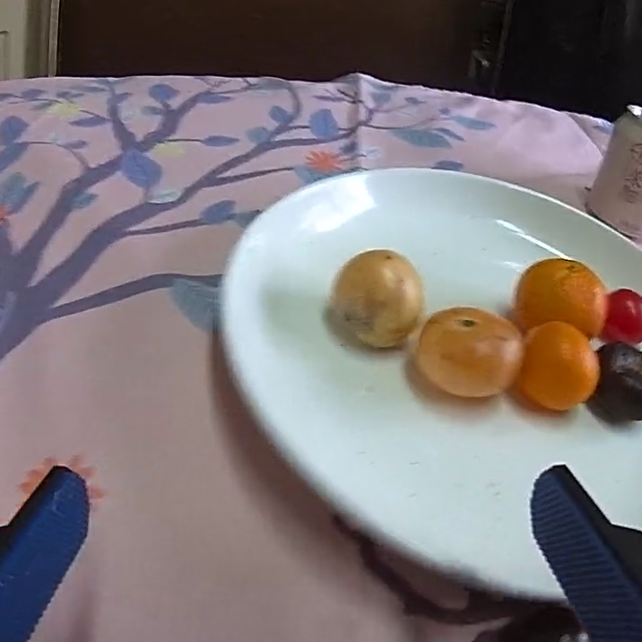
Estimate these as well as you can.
If the robot visits the red tomato at (628, 310) first and then the pale round fruit at (378, 294), which way does it travel between them, right or left? left
Tracing a straight line with your finger from the pale round fruit at (378, 294) toward the red tomato at (628, 310), do you move left or right? right
In the picture, is moving to the white oval plate at (429, 472) from the centre a move towards or away from the left edge? away from
If you stood in front of the camera looking at it, would the white oval plate at (429, 472) be on your right? no
